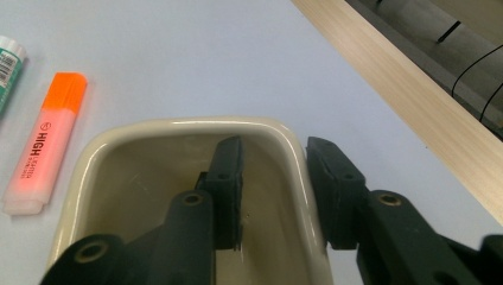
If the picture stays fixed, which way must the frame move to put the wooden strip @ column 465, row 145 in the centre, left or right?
right
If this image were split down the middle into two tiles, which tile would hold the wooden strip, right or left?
right
